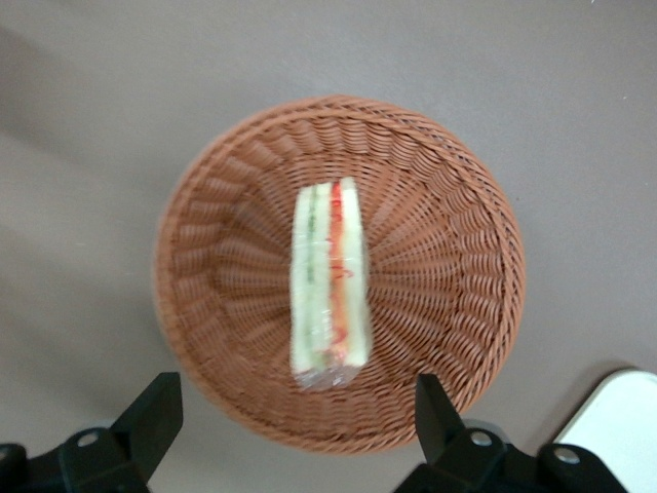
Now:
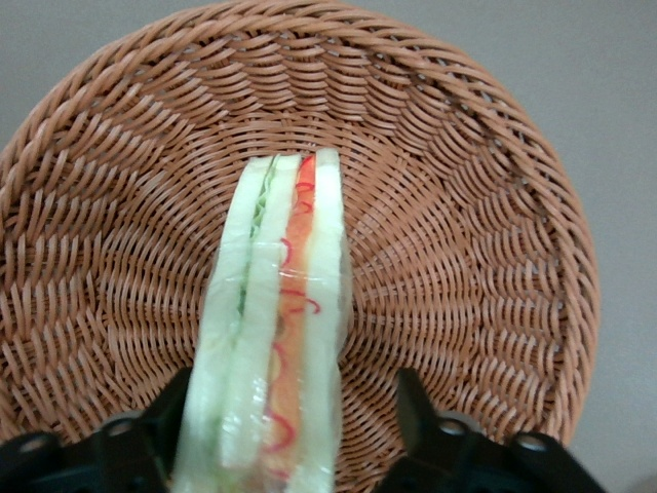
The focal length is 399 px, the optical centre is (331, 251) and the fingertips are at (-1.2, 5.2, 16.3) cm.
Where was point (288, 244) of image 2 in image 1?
[331, 241]
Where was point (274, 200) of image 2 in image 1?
[319, 215]
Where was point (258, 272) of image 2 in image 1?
[316, 259]
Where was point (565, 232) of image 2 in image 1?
[495, 213]
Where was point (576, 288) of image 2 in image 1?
[506, 245]
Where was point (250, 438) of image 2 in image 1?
[324, 338]
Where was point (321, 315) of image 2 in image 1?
[353, 278]
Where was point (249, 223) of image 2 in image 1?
[307, 230]
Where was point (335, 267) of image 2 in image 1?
[358, 251]
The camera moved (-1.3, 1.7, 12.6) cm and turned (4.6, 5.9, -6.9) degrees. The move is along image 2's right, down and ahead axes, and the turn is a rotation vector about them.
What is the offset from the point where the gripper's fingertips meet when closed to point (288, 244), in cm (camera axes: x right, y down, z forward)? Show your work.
Same point in image 1: (331, 241)
Lens distortion: small
With the camera's turn undone = (331, 241) rotated by (-4.6, -5.9, 6.9) degrees = (289, 271)
Disparity in y = 271 - 244 = 27 px
Pixels from centre = 271 - 251 = 20 px
Depth = (focal length * move down - pixels from centre * move ahead) / disparity = (399 * 1.7 - 20 * 12.6) / 27 = (678.3 - 252) / 27 = 426.3 / 27 = 15.8 cm
Right of the camera = (x - centre x) * depth / focal length = (288 - 331) * 15.8 / 399 = -1.7 cm
Down from the camera = (y - centre y) * depth / focal length = (244 - 251) * 15.8 / 399 = -0.3 cm
From the fingertips = (right, down, depth) - fingertips = (-1.7, -0.3, 15.8) - (-1.2, 5.2, 16.3) = (-0.5, -5.5, -0.5) cm
Between the fingers? no
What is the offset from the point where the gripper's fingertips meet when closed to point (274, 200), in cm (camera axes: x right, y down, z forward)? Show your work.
Same point in image 1: (319, 215)
Lens distortion: small
With the camera's turn undone = (319, 215) rotated by (-4.6, -5.9, 6.9) degrees = (280, 243)
Disparity in y = 243 - 200 = 43 px
Pixels from centre = 243 - 251 = -8 px
Depth = (focal length * move down - pixels from centre * move ahead) / disparity = (399 * 1.7 - (-8) * 12.6) / 43 = (678.3 - (-100.8)) / 43 = 779.1 / 43 = 18.1 cm
Right of the camera = (x - centre x) * depth / focal length = (274 - 331) * 18.1 / 399 = -2.6 cm
Down from the camera = (y - centre y) * depth / focal length = (200 - 251) * 18.1 / 399 = -2.3 cm
From the fingertips = (right, down, depth) - fingertips = (-2.6, -2.3, 18.1) - (-1.2, 5.2, 16.3) = (-1.4, -7.5, 1.8) cm
Between the fingers? no
